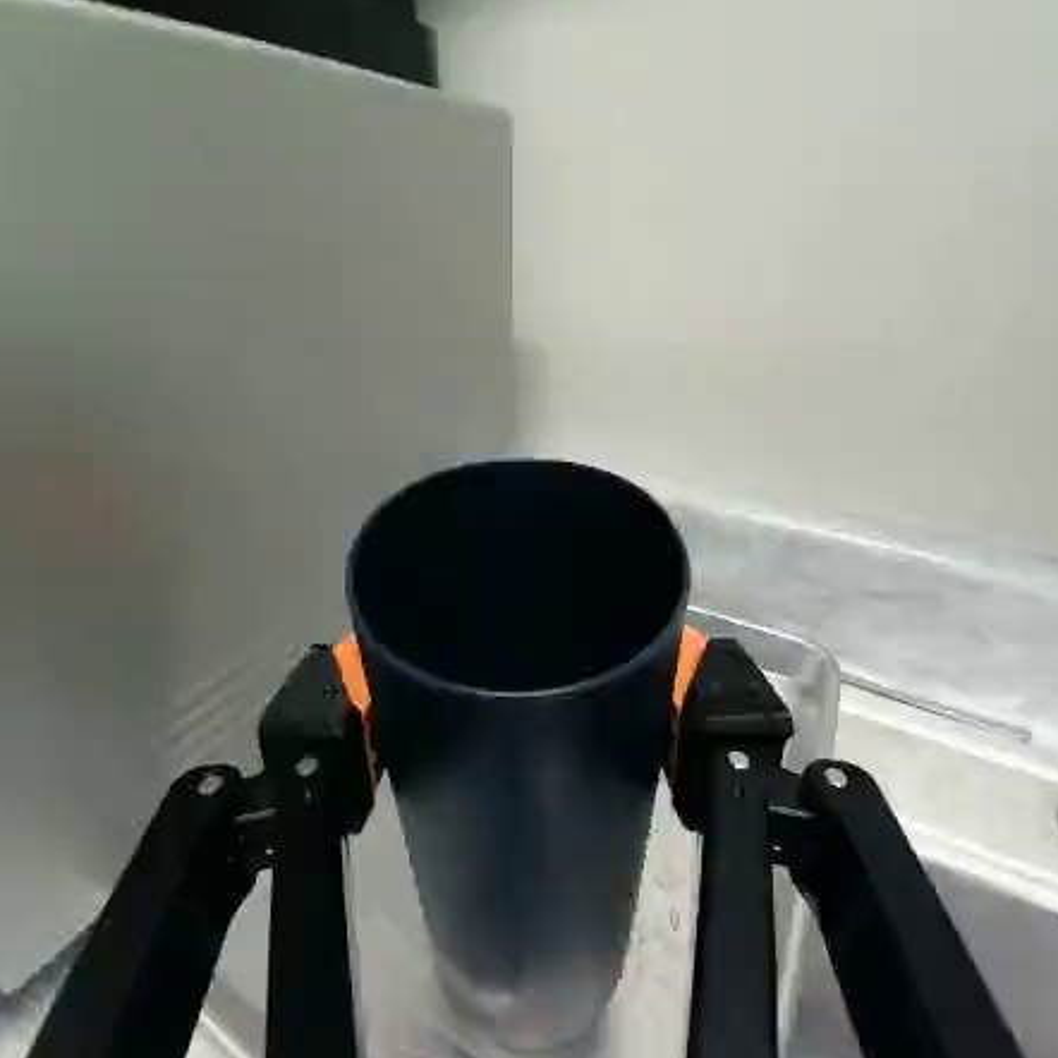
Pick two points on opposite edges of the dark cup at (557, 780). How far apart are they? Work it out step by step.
True size ≈ 17.0 cm
Edge pixels: (494, 462), (603, 1009)
Apparent size = √((603 - 494)² + (1009 - 462)²) = 558 px
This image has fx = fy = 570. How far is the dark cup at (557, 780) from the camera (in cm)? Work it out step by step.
Distance from the camera = focal length × true size / apparent size = 570 × 17.0 / 558 = 17.4 cm
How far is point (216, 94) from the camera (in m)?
0.183
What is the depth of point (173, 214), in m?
0.181
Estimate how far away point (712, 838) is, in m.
0.105
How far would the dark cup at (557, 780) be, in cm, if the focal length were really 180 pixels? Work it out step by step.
Distance from the camera = focal length × true size / apparent size = 180 × 17.0 / 558 = 5.5 cm
